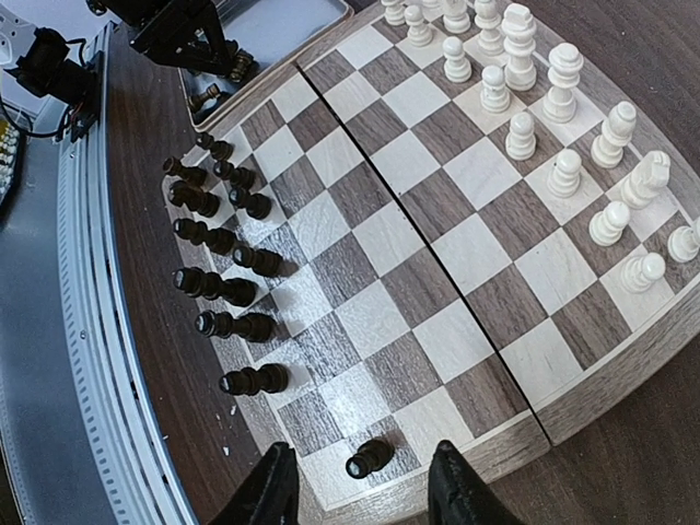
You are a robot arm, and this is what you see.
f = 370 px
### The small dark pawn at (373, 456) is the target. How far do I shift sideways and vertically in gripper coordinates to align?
It's 0.006 m to the right and 0.058 m down.

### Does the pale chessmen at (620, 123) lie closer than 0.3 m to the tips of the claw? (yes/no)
Yes

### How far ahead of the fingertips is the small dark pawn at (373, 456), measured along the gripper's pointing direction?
0.043 m or so.

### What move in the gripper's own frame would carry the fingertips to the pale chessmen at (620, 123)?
The TCP reaches the pale chessmen at (620, 123) after a tool-frame translation of 0.108 m to the right, 0.091 m up and 0.070 m forward.

